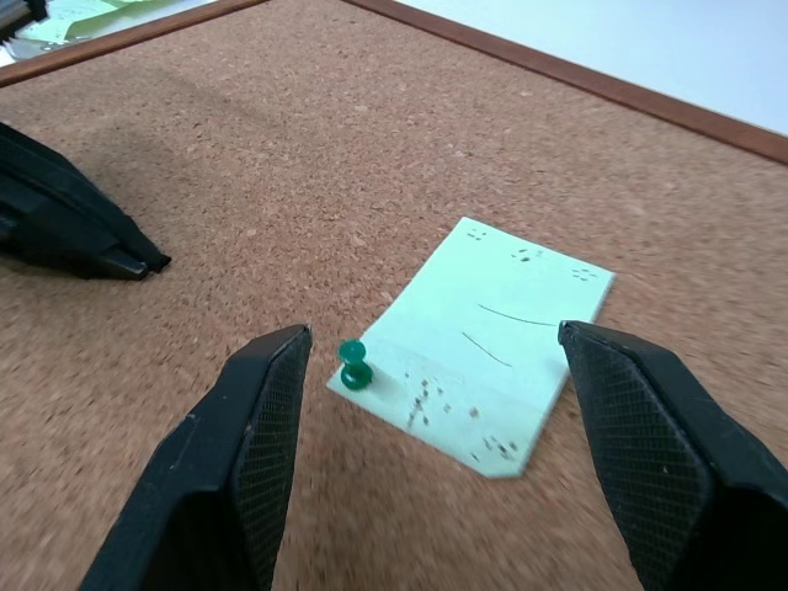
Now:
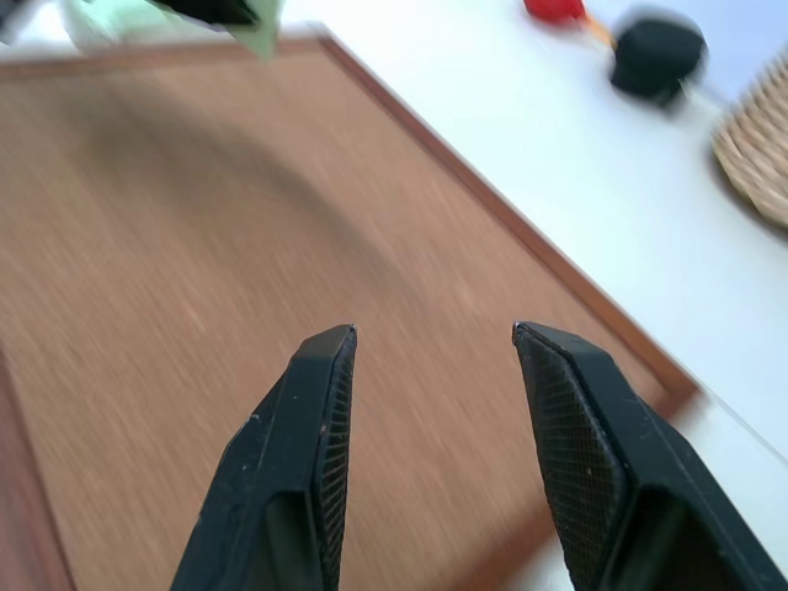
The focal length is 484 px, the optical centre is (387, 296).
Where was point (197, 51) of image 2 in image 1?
[168, 30]
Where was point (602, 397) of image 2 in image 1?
on the gripper
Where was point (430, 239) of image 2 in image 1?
[542, 149]
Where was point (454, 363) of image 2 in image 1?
[667, 304]
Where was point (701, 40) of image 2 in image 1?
out of view
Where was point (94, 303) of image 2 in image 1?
[87, 359]
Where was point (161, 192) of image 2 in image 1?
[157, 187]
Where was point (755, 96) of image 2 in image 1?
out of view
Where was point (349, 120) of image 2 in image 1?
[374, 48]
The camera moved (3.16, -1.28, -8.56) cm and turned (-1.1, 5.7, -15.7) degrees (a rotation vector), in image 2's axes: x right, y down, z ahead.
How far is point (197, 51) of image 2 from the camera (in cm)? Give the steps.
In image 1: (168, 30)
Lens distortion: small
Without the rotation = (168, 30) rotated by (1.1, -5.7, 15.7) degrees = (193, -53)
Parallax in y = -53 - 51 = -104 px
Pixels from centre = -53 - 296 = -349 px
Depth = (focal length * move down - pixels from centre * move ahead) / parallax = (484 * (-1.28) - (-349) * (-8.56)) / (-104) = (-619.52 - 2987.44) / (-104) = -3606.96 / (-104) = 34.7 cm
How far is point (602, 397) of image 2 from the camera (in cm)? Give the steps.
In image 1: it moves with the camera, so can't triangulate
Depth by eye ~ 6.7 cm
